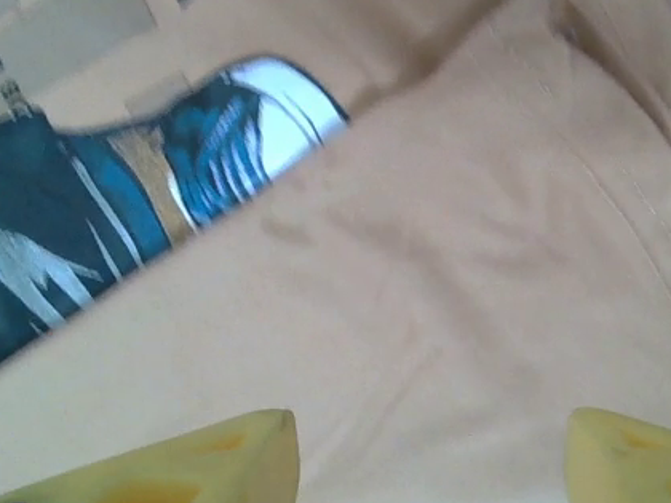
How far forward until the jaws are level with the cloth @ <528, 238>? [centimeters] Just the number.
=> 6.3
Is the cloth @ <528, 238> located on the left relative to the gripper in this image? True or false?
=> False
